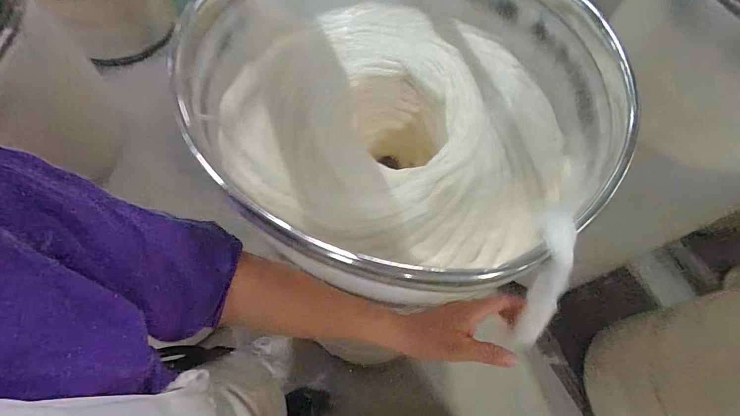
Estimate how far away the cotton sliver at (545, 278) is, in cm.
35.0
